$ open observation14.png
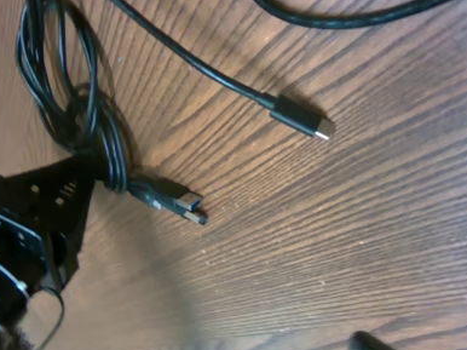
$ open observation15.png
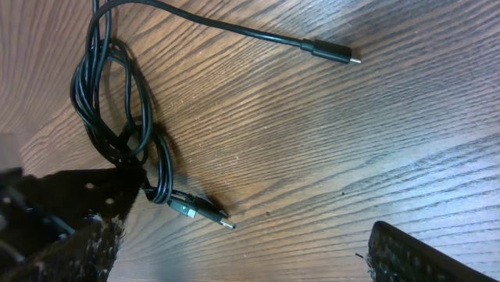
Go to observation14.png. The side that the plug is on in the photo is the left.
